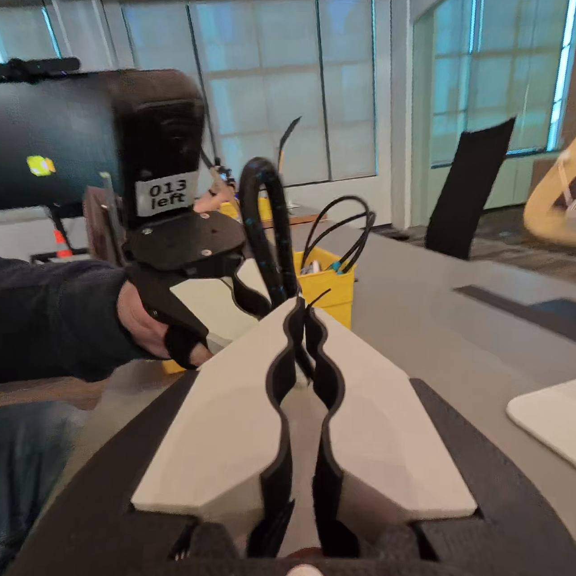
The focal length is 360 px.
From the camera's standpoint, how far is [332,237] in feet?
4.67

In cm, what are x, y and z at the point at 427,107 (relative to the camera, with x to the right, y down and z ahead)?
(183.4, -227.5, 507.5)

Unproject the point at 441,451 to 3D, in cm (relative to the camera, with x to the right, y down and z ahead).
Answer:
(3.2, 3.4, 6.9)

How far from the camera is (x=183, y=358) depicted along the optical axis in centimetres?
22.3

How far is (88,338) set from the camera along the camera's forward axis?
0.968 feet

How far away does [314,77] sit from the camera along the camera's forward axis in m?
5.11

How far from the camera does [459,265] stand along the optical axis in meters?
0.82

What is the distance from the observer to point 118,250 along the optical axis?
191.6 cm

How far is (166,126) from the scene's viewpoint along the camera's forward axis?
0.20 meters

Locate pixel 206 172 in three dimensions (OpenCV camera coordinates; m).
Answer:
(-0.937, -1.258, 4.489)

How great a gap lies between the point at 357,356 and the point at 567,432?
0.969 ft

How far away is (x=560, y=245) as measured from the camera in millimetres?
3436

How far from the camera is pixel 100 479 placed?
0.07 meters
